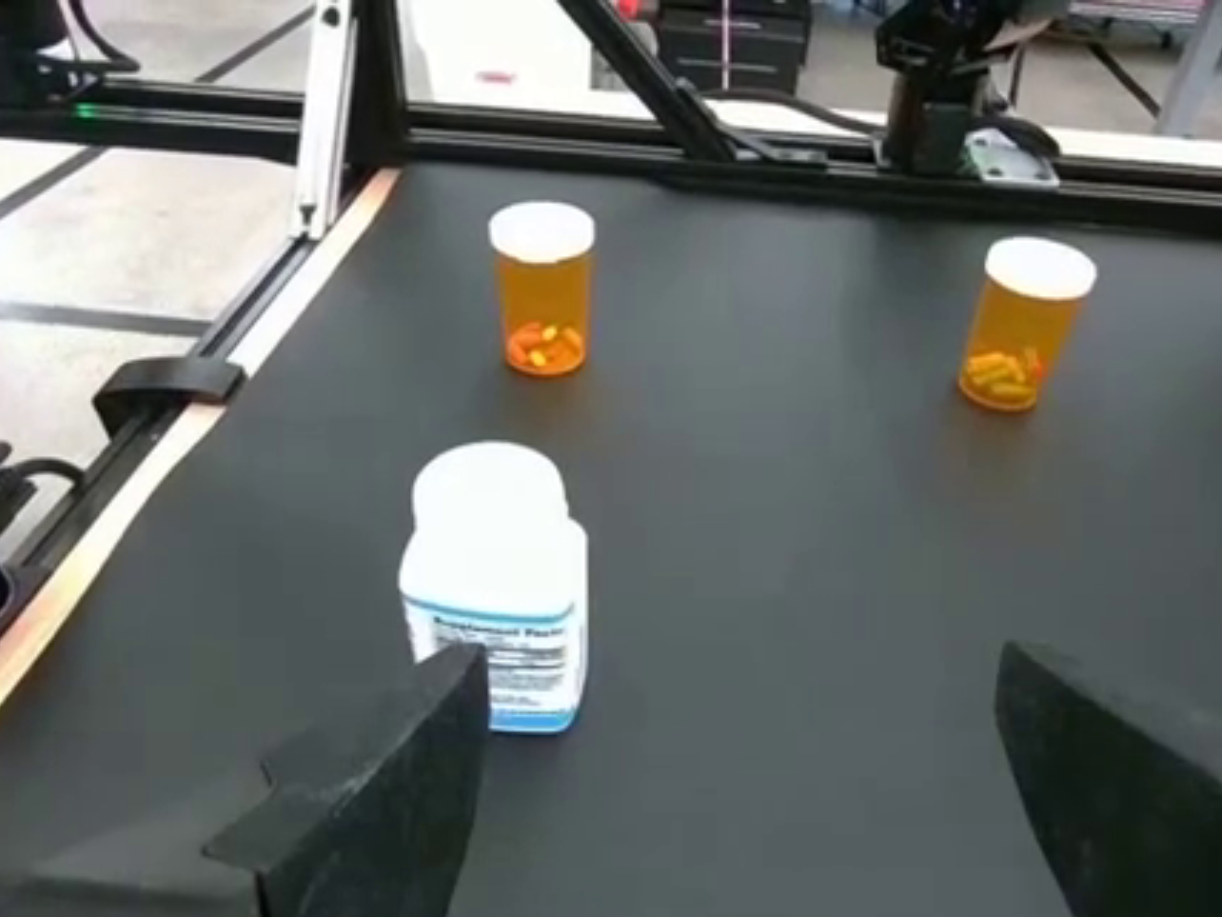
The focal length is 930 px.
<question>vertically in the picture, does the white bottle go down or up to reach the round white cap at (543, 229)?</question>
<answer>up</answer>
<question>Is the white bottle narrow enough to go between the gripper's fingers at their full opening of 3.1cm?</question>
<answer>No</answer>
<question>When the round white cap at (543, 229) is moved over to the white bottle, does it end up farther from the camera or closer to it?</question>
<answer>closer</answer>
